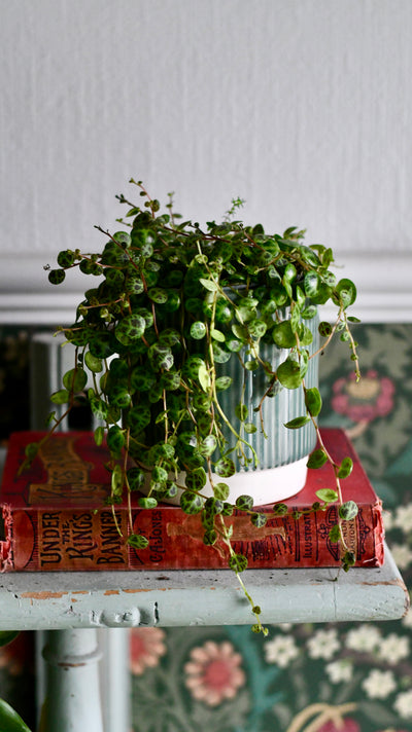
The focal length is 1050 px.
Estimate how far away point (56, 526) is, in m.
0.56
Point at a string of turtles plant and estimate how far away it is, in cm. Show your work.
Location: (184, 349)
Endpoints: (169, 194), (255, 629)
Size in pixels = √((255 - 169)² + (629 - 194)²) = 443 px
True size ≈ 23.1 cm
Distance from the camera = focal length · true size / size in pixels = 1050 · 23.1 / 443 = 54.8 cm
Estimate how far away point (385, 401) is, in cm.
81.3
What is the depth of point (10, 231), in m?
0.77
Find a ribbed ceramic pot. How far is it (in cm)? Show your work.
Location: (274, 416)
Endpoints: (264, 503), (274, 344)
Size in pixels = √((274 - 264)² + (503 - 344)²) = 159 px
True size ≈ 8.6 cm
Distance from the camera = focal length · true size / size in pixels = 1050 · 8.6 / 159 = 56.8 cm
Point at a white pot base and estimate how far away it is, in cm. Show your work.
Location: (259, 483)
Endpoints: (165, 501), (305, 477)
Size in pixels = √((305 - 165)² + (501 - 477)²) = 142 px
True size ≈ 7.7 cm
Distance from the camera = focal length · true size / size in pixels = 1050 · 7.7 / 142 = 56.9 cm
